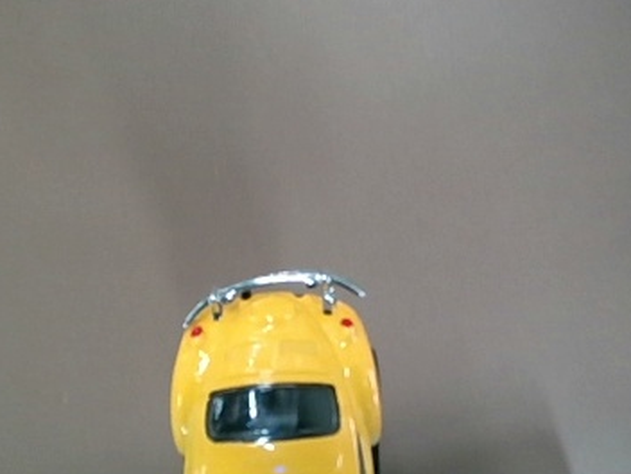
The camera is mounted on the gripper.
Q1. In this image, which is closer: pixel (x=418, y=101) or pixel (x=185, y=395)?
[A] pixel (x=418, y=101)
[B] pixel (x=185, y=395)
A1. [B] pixel (x=185, y=395)

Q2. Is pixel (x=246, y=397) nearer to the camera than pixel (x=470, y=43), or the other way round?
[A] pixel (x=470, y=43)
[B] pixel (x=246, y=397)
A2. [B] pixel (x=246, y=397)

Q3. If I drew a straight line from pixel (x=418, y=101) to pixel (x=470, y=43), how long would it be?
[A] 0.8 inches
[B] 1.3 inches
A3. [B] 1.3 inches

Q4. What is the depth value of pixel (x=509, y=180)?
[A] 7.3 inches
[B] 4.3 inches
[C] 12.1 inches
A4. [C] 12.1 inches

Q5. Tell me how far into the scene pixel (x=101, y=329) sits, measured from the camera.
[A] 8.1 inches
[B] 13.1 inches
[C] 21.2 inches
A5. [B] 13.1 inches

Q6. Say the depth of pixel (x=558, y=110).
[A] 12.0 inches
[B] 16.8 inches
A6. [A] 12.0 inches

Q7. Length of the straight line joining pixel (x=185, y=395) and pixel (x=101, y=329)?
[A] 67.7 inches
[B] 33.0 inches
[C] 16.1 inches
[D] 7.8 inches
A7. [D] 7.8 inches

